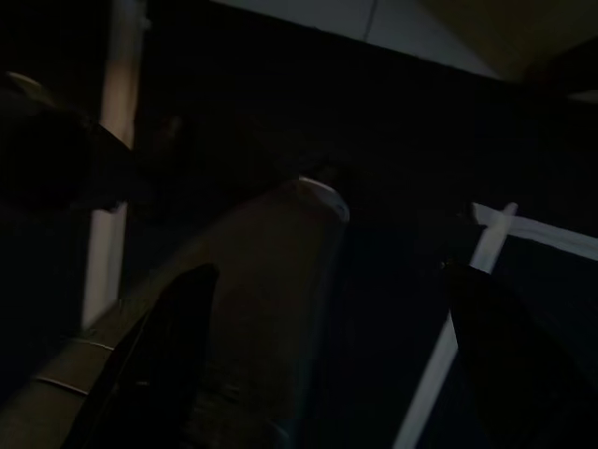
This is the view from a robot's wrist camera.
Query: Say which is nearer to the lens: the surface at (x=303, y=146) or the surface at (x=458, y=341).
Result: surface at (x=458, y=341)
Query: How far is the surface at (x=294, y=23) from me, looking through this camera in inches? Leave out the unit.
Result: 21.7
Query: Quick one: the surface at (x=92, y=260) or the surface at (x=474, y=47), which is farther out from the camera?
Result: surface at (x=92, y=260)
